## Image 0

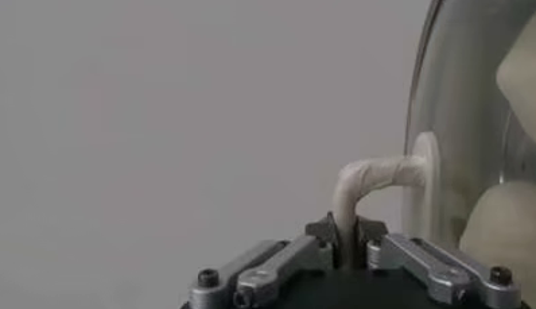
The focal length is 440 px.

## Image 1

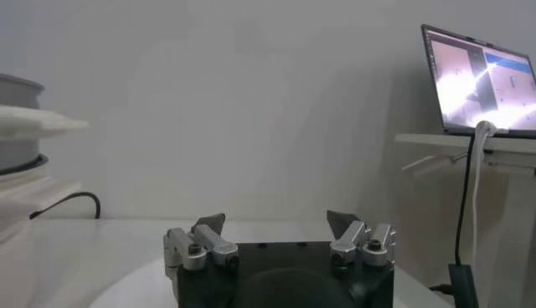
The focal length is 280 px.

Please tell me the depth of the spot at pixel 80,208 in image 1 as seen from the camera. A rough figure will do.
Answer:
Somewhere near 521 millimeters.
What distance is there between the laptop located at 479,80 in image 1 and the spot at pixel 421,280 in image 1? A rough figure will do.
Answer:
Straight line: 529 millimeters.
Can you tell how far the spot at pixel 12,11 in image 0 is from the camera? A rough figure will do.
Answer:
I'd estimate 503 millimeters.
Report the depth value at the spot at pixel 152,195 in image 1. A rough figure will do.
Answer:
554 millimeters.
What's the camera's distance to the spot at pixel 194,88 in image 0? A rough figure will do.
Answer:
About 496 millimeters from the camera.
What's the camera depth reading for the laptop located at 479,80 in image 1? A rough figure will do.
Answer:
Somewhere near 613 millimeters.
